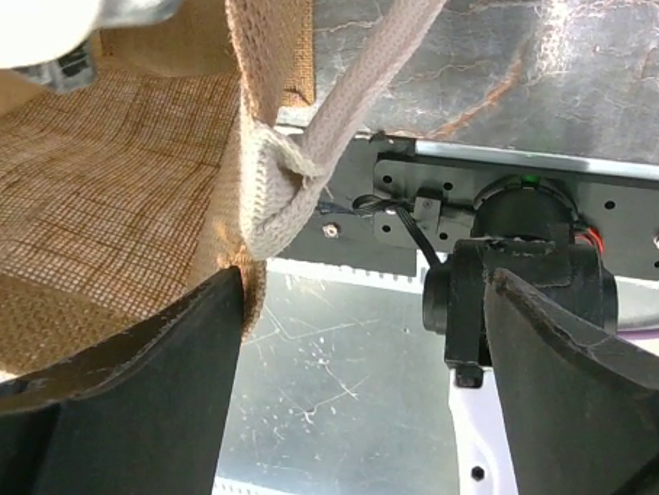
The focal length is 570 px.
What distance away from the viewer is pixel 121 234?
0.673 feet

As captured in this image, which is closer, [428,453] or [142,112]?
[142,112]

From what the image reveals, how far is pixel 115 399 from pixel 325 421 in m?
0.51

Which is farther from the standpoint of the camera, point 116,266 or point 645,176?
point 645,176

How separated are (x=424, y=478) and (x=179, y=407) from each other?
20.99 inches

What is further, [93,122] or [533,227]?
[533,227]

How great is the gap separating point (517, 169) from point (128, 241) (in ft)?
0.79

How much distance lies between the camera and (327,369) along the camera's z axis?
1.688 feet

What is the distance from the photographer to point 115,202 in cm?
22.2

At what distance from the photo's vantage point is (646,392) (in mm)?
70

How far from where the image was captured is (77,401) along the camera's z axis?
0.07 meters

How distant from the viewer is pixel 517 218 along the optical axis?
0.32 m

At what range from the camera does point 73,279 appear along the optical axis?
184 mm

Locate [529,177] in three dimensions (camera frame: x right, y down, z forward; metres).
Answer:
(0.124, -0.043, 0.343)

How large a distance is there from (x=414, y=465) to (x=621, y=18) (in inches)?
17.64

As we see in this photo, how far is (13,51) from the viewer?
3.35 inches

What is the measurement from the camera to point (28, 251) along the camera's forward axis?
19.1 cm

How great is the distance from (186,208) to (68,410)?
16.7cm

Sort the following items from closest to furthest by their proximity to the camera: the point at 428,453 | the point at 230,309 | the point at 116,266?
the point at 230,309
the point at 116,266
the point at 428,453

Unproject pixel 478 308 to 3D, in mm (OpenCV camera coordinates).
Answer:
(66, 27, 248)

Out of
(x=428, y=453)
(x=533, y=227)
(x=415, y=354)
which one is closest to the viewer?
(x=533, y=227)

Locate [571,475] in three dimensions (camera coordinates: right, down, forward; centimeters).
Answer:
(3.8, 3.6, 8.8)
